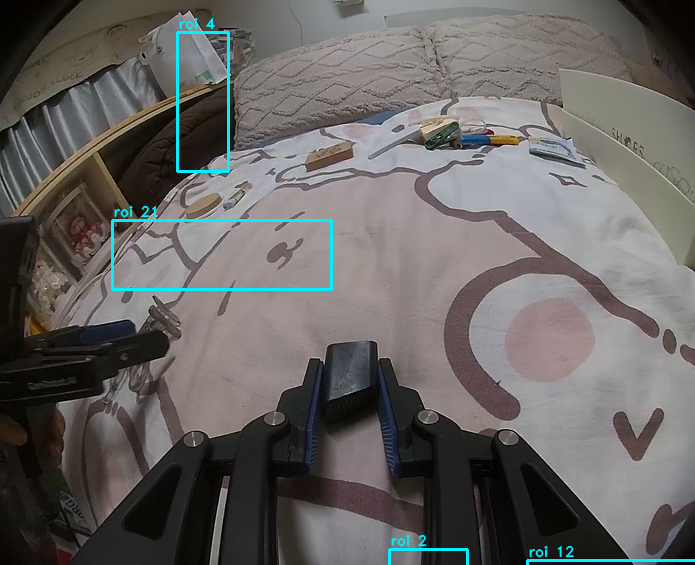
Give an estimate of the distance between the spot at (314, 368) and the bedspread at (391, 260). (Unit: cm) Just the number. 8.2
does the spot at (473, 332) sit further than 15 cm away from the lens No
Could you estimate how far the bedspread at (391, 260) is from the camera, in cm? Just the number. 15.7
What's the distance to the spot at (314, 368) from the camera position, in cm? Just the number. 10.6
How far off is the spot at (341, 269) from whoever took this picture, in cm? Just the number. 16.6
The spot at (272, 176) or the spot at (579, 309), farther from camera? spot at (272, 176)
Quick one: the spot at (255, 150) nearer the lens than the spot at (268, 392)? No
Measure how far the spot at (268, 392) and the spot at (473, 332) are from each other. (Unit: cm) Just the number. 9.6
